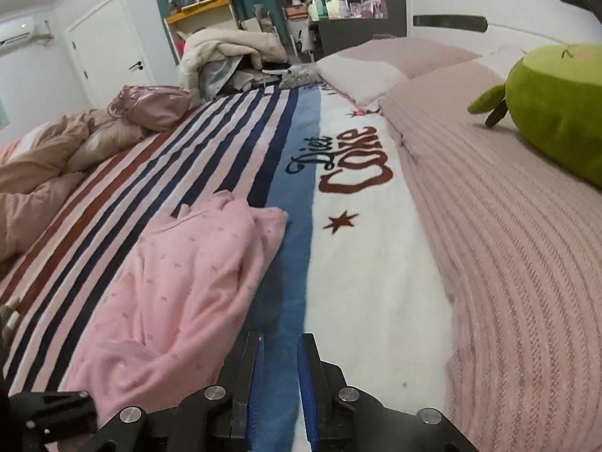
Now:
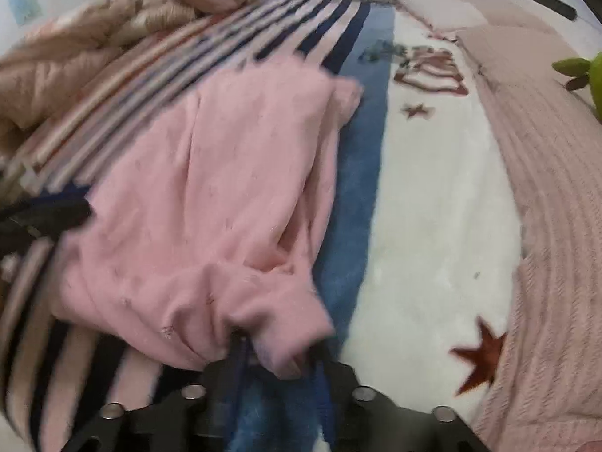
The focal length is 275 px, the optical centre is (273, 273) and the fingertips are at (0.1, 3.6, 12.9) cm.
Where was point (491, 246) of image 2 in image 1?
[419, 351]
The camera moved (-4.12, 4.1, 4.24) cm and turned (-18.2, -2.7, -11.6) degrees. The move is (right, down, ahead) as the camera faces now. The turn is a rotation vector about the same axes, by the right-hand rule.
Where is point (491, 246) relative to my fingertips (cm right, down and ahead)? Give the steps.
Same point in image 1: (419, 351)
Lens distortion: too large to triangulate
Depth by eye ≈ 14.4 cm
Right of the camera ≈ 15.1 cm
Down from the camera ≈ -1.9 cm
From the fingertips = (right, down, depth) − fingertips = (15.1, -1.9, 14.4) − (0.1, 3.6, 12.9) = (15.0, -5.5, 1.5) cm
Between the fingers? no
